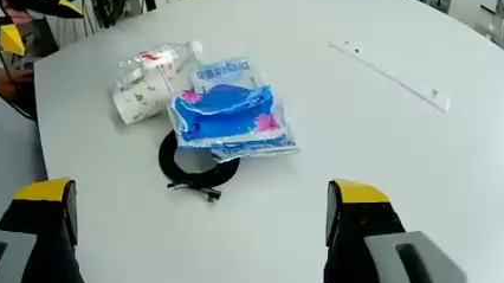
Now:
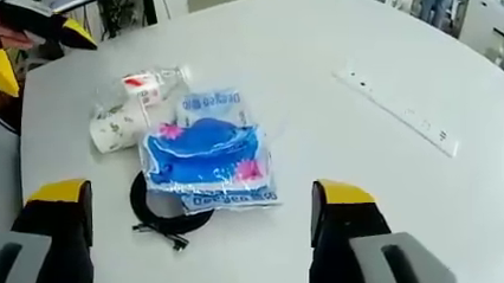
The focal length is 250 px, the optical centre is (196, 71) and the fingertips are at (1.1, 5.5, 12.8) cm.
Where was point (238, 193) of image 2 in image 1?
[261, 143]
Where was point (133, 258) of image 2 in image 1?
[168, 215]
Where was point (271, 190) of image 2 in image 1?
[289, 138]
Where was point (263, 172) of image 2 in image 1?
[280, 123]
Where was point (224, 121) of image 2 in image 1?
[236, 86]
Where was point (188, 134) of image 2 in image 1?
[207, 98]
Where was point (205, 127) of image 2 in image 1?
[221, 91]
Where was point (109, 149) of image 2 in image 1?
[133, 120]
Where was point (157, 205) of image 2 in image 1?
[187, 163]
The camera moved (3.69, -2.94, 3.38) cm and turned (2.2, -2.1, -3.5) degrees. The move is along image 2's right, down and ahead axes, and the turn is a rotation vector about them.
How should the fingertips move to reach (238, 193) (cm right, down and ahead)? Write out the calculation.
Match in image 1: (261, 143)
Lens distortion: too large to triangulate
Depth ≈ 23.5 cm
Right of the camera ≈ 4.4 cm
Down from the camera ≈ 12.7 cm
From the fingertips = (right, down, depth) − fingertips = (4.4, 12.7, 23.5) − (1.1, 5.5, 12.8) = (3.3, 7.2, 10.7) cm
Between the fingers? no
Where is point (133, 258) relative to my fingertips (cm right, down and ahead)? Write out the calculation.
Match in image 1: (168, 215)
Lens distortion: too large to triangulate
Depth ≈ 21.0 cm
Right of the camera ≈ -6.9 cm
Down from the camera ≈ 20.5 cm
From the fingertips = (right, down, depth) − fingertips = (-6.9, 20.5, 21.0) − (1.1, 5.5, 12.8) = (-8.0, 15.0, 8.2) cm
Between the fingers? no
